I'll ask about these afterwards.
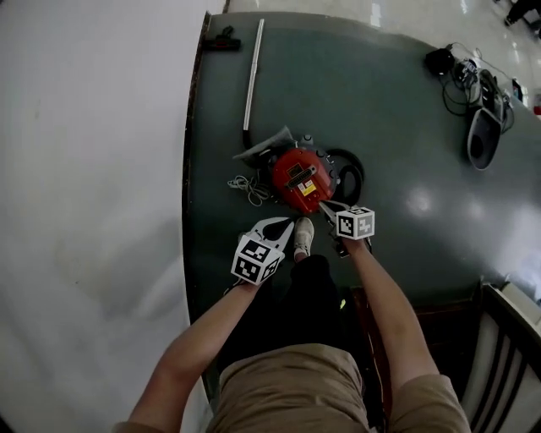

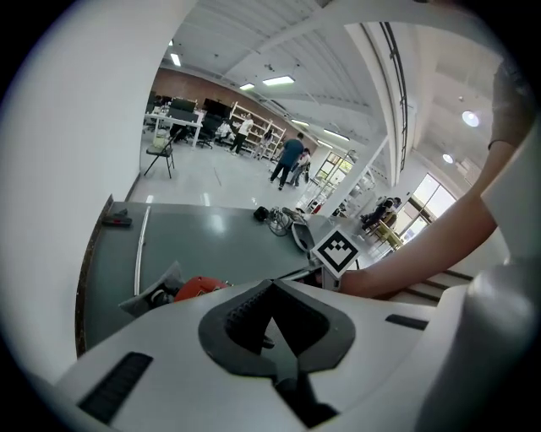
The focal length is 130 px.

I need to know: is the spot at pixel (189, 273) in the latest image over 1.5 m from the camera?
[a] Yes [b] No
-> b
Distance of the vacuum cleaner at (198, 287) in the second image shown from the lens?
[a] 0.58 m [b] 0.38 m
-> b
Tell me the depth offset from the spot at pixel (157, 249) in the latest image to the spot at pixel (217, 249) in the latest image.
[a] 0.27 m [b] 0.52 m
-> a
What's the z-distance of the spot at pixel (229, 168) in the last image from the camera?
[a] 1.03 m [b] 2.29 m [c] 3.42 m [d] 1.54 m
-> c
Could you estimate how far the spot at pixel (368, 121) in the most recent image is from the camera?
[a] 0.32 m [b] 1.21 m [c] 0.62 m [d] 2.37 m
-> d
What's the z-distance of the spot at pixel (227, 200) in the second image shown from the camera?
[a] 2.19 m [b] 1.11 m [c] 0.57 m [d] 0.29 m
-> a
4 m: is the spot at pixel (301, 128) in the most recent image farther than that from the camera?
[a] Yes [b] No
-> a
